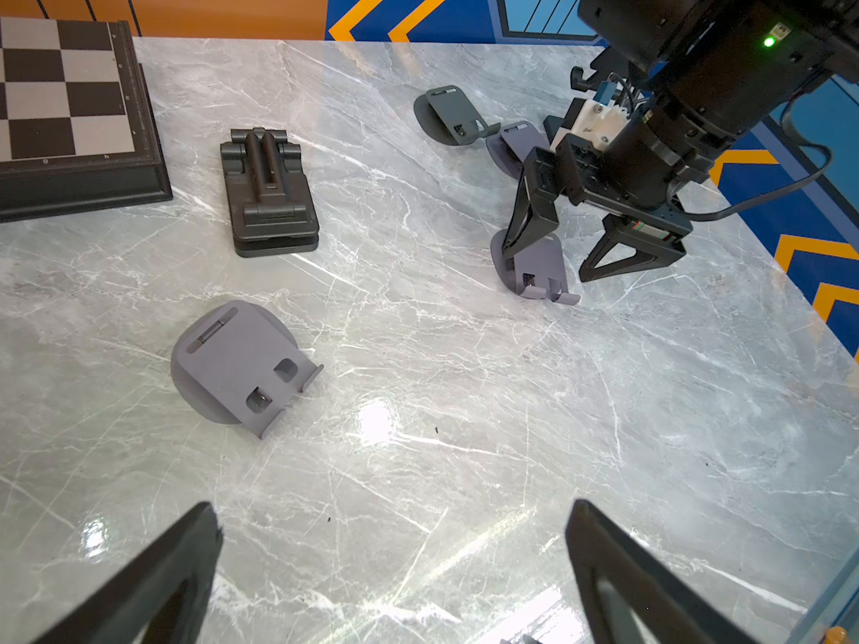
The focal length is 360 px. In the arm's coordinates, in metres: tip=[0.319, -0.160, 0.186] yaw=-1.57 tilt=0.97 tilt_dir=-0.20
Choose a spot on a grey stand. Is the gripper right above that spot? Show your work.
Grey stand: pixel (240, 365)
Spot straight below the gripper: (324, 518)
Offset right in the image ≈ -0.066 m
Offset up in the image ≈ 0.085 m
Image right, in the arm's axes = (cos(yaw), sin(yaw)) = (cos(-1.57), sin(-1.57)) = (0.001, -1.000)
Image up, in the arm's axes = (-sin(yaw), cos(yaw)) = (1.000, 0.001)
Move = offset right * image right + offset up * image up = -0.066 * (0.001, -1.000) + 0.085 * (1.000, 0.001) = (0.085, 0.066) m
New position = tip + move = (0.319, -0.160) + (0.085, 0.066) = (0.404, -0.094) m
Length of the move = sqrt(0.085^2 + 0.066^2) = 0.108 m
Lined up (within 0.02 m)? 0.108 >= 0.02, so no
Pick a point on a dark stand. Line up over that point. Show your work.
Dark stand: pixel (275, 226)
Spot straight below the gripper: (324, 518)
Offset right in the image ≈ -0.059 m
Offset up in the image ≈ 0.195 m
Image right, in the arm's axes = (cos(yaw), sin(yaw)) = (cos(-1.57), sin(-1.57)) = (0.001, -1.000)
Image up, in the arm's axes = (-sin(yaw), cos(yaw)) = (1.000, 0.001)
Move = offset right * image right + offset up * image up = -0.059 * (0.001, -1.000) + 0.195 * (1.000, 0.001) = (0.195, 0.059) m
New position = tip + move = (0.319, -0.160) + (0.195, 0.059) = (0.514, -0.101) m
Length of the move = sqrt(0.195^2 + 0.059^2) = 0.204 m
Already lined up (within 0.02 m)? 0.204 >= 0.02, so no
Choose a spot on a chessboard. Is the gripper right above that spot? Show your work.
Chessboard: pixel (21, 110)
Spot straight below the gripper: (324, 518)
Offset right in the image ≈ -0.239 m
Offset up in the image ≈ 0.241 m
Image right, in the arm's axes = (cos(yaw), sin(yaw)) = (cos(-1.57), sin(-1.57)) = (0.001, -1.000)
Image up, in the arm's axes = (-sin(yaw), cos(yaw)) = (1.000, 0.001)
Move = offset right * image right + offset up * image up = -0.239 * (0.001, -1.000) + 0.241 * (1.000, 0.001) = (0.241, 0.239) m
New position = tip + move = (0.319, -0.160) + (0.241, 0.239) = (0.560, 0.079) m
Length of the move = sqrt(0.241^2 + 0.239^2) = 0.339 m
Lined up (within 0.02 m)? 0.339 >= 0.02, so no
